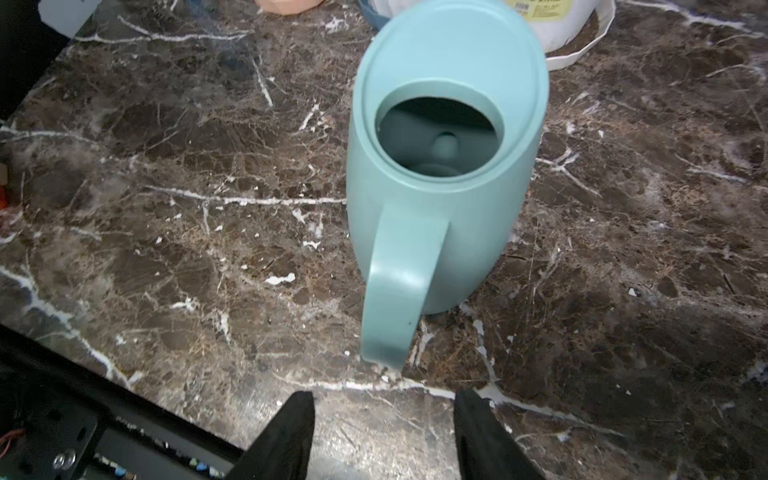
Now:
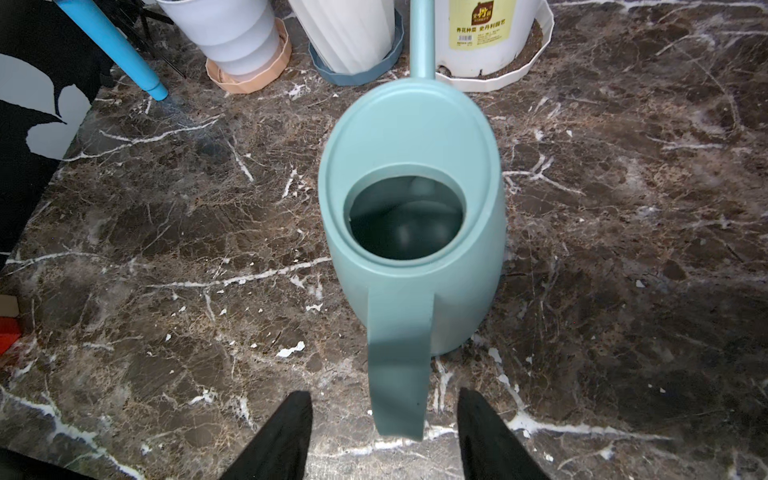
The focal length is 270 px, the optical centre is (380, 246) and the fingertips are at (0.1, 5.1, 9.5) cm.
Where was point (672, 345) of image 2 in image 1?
[648, 354]
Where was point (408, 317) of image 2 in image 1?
[419, 238]
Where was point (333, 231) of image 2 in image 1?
[362, 133]
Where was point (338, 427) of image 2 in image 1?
[313, 359]
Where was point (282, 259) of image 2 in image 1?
[288, 190]
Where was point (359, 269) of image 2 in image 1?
[379, 175]
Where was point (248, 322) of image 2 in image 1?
[242, 243]
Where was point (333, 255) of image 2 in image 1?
[352, 165]
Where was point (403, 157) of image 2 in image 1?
[447, 74]
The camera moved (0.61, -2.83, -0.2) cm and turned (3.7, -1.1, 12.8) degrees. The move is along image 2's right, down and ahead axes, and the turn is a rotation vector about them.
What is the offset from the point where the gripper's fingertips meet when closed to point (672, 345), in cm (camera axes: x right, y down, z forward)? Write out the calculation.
Match in image 1: (648, 354)
Lens distortion: small
Corrected for the turn = (648, 354) rotated by (-3.7, 1.1, -12.8) degrees = (685, 311)
Shift in y = 311 - 345 = -34 px
Pixels from centre = 311 - 246 = 65 px
Depth = (focal length * move down - pixels from centre * move ahead) / shift = (270 * (-2.83) - 65 * (-0.2)) / (-34) = (-764.1 - (-13)) / (-34) = -751.1 / (-34) = 22.1 cm
Right of the camera ~ 24.0 cm
Down from the camera ~ 7.5 cm
Offset = (right, down, depth) - fingertips = (24.0, 7.5, 22.1) - (0.1, 5.1, 9.5) = (23.9, 2.4, 12.6) cm
Between the fingers? no
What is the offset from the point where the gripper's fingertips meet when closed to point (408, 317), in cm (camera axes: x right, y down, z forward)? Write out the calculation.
Match in image 1: (419, 238)
Lens distortion: small
Corrected for the turn = (419, 238) rotated by (-3.7, 1.1, -12.8) degrees = (423, 246)
Shift in y = 246 - 317 = -71 px
Pixels from centre = 246 - 246 = 0 px
Depth = (focal length * move down - pixels from centre * move ahead) / shift = (270 * (-2.83) - 0 * (-0.2)) / (-71) = (-764.1 - 0) / (-71) = -764.1 / (-71) = 10.8 cm
Right of the camera ~ 1.1 cm
Down from the camera ~ 2.6 cm
Offset = (right, down, depth) - fingertips = (1.1, 2.6, 10.8) - (0.1, 5.1, 9.5) = (1.0, -2.5, 1.3) cm
Between the fingers? no
